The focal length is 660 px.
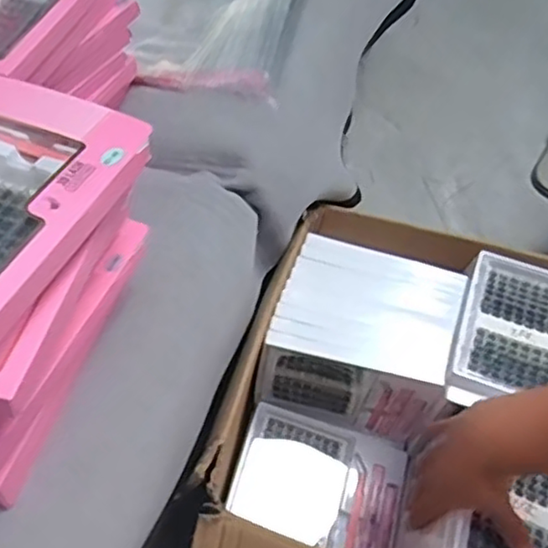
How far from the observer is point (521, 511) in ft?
1.929

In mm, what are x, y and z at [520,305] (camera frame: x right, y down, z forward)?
(250, 32, 702)

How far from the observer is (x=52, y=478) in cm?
43.9

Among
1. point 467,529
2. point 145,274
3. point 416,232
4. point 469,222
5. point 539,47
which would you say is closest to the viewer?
point 145,274

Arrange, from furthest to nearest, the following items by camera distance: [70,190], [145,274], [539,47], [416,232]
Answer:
[539,47], [416,232], [145,274], [70,190]

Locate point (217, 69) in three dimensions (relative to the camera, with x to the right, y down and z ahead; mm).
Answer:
(-58, -210, 676)

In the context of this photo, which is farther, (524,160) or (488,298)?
(524,160)

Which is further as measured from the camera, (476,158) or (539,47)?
(539,47)

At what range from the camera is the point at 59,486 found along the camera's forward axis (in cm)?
44.4

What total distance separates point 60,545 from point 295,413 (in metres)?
0.370

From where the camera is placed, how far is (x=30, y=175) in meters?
0.378

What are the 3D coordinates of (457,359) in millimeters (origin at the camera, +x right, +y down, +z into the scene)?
(175, 83, 654)

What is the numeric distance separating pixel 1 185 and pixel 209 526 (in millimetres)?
318

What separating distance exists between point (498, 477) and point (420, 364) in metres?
0.161

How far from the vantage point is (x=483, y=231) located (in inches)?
47.36

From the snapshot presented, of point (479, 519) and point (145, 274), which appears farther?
point (479, 519)

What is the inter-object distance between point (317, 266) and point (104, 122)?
1.148 feet

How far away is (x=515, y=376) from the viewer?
651 millimetres

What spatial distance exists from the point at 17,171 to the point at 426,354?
1.424 feet

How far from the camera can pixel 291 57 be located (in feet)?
2.257

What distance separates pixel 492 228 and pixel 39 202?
1002 mm

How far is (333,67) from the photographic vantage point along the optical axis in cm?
77.4

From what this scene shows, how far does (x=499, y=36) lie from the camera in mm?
1540
